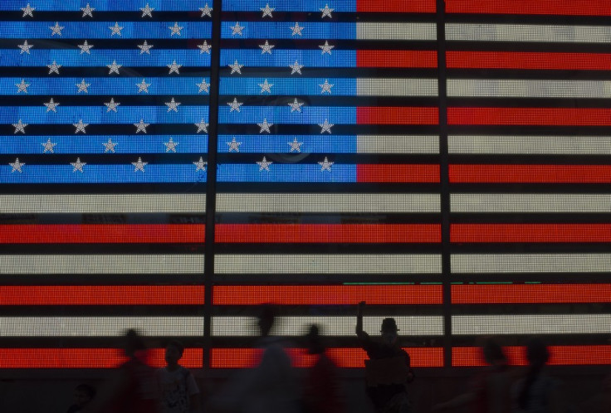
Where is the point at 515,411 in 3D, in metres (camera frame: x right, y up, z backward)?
(1.76, -1.73, -6.45)

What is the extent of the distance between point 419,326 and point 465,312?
73 cm

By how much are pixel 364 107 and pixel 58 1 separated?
5.12 m

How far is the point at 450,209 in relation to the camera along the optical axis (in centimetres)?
1166

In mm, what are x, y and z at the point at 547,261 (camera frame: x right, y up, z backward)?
(3685, -841, -11680)

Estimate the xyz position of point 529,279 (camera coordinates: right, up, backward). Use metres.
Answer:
(3.39, -1.10, -11.63)

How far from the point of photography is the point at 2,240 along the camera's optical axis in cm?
1162

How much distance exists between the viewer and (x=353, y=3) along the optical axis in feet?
39.6

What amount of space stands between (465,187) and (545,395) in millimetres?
5701

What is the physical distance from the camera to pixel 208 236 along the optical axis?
1145cm

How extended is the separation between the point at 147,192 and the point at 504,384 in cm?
660

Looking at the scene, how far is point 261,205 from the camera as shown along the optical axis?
11.5 meters

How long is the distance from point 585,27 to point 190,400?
28.1 ft

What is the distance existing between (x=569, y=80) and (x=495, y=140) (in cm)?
159

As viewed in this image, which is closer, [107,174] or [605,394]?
[605,394]

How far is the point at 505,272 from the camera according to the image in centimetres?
1162

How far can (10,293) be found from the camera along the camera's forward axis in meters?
11.5

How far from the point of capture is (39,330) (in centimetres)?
1141

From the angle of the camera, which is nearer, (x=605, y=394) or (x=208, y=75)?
(x=605, y=394)

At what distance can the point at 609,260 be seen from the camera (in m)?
11.8

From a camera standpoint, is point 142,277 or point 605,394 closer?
point 605,394
